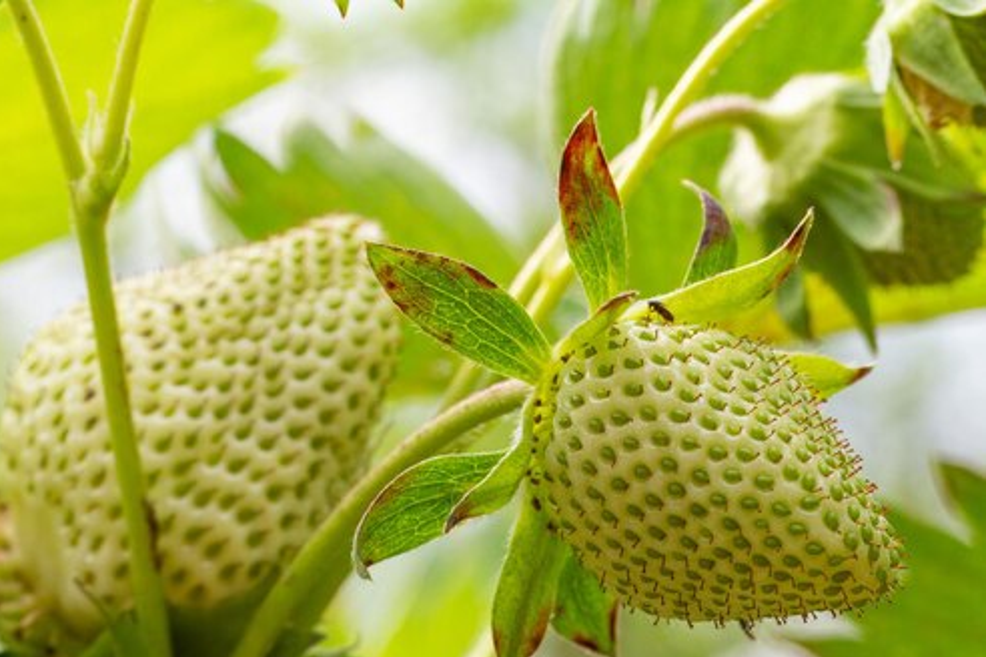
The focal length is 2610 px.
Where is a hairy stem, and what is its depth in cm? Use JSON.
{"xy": [335, 553], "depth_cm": 14.1}
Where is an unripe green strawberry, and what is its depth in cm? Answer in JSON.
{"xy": [201, 429], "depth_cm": 15.1}
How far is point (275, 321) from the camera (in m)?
0.154
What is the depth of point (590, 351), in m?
0.135
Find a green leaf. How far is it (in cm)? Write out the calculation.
Location: (351, 191)
Edges: (215, 155), (512, 247)
Apparent span = √((512 - 215)² + (247 - 155)²) = 311 px
Real span ≈ 2.5 cm
Depth = focal length · real span / apparent span = 2610 · 2.5 / 311 = 21.0 cm
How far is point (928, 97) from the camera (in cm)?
15.0
